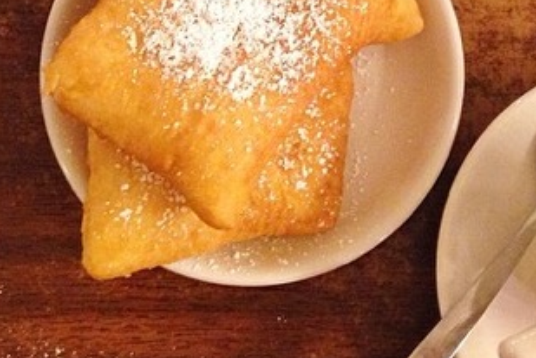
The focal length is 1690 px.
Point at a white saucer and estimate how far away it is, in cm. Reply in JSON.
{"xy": [377, 131], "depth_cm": 59.5}
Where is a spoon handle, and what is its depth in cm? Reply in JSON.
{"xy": [450, 334], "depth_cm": 55.4}
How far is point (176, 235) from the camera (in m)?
0.549
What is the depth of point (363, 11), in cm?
55.6
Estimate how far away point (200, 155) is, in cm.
53.6
